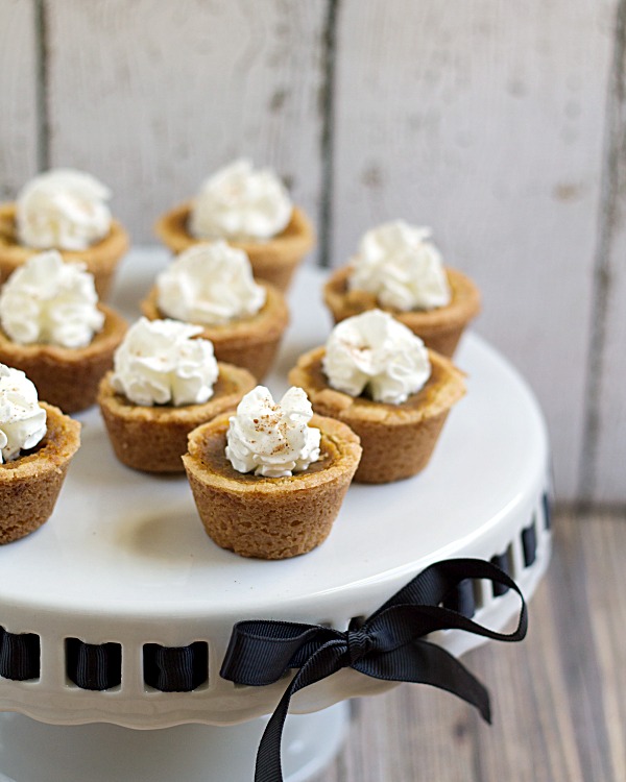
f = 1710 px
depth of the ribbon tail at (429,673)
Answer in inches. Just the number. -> 19.2
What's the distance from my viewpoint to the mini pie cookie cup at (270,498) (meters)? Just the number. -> 0.468
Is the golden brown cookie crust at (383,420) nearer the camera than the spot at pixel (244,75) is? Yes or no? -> Yes
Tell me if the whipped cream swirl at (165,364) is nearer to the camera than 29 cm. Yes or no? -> No
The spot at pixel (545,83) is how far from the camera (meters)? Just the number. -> 0.678
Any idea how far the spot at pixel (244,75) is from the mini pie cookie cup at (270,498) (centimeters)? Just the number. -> 25.9
